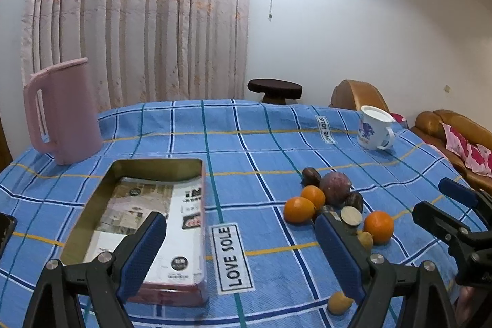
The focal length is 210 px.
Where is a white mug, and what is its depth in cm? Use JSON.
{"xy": [375, 133], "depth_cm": 45.0}
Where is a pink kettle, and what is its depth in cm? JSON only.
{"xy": [68, 88], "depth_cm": 29.2}
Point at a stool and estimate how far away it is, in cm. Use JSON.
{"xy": [277, 91], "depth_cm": 210.5}
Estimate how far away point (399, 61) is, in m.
1.815
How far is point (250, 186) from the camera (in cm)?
32.6
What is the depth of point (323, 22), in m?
2.013
